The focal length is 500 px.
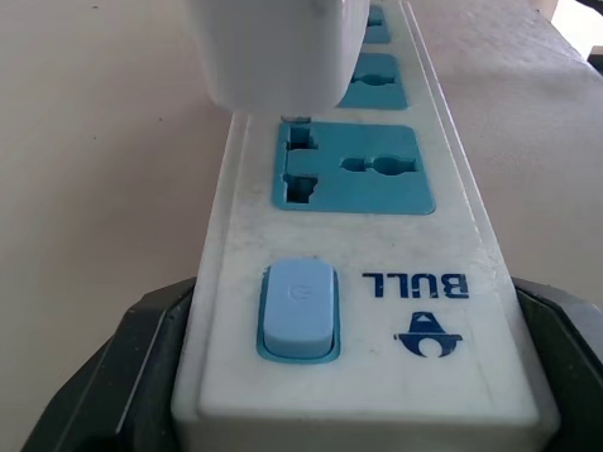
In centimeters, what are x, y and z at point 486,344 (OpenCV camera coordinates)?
(2.9, 1.8, 7.6)

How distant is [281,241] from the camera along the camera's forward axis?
0.091m

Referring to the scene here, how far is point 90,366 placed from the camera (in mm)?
67

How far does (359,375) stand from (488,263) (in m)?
0.034

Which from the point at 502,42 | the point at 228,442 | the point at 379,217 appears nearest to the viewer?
the point at 228,442

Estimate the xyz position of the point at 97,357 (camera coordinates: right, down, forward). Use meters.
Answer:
(-0.029, 0.019, 0.069)

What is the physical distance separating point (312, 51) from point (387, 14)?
4.75 inches

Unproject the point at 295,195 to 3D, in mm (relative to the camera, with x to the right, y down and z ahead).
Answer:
(-1, -7, 108)

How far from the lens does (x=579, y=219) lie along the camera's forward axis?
145 millimetres

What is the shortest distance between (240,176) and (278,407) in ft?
0.177

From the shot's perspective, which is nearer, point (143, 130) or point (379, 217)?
point (379, 217)

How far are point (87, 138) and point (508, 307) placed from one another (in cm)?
13.8

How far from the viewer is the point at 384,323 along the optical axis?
7.8 cm

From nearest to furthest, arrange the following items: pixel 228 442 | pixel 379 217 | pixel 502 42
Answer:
pixel 228 442, pixel 379 217, pixel 502 42

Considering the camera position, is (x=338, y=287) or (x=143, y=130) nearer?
(x=338, y=287)

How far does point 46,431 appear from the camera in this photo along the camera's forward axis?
5.8 centimetres

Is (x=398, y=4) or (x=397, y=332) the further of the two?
(x=398, y=4)

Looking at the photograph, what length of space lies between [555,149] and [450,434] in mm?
133

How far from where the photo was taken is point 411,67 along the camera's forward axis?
14.8cm

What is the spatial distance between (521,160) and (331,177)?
8.9 cm

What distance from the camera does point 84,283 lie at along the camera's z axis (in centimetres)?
12.0

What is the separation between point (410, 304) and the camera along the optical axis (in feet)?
0.265

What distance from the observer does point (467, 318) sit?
79 millimetres
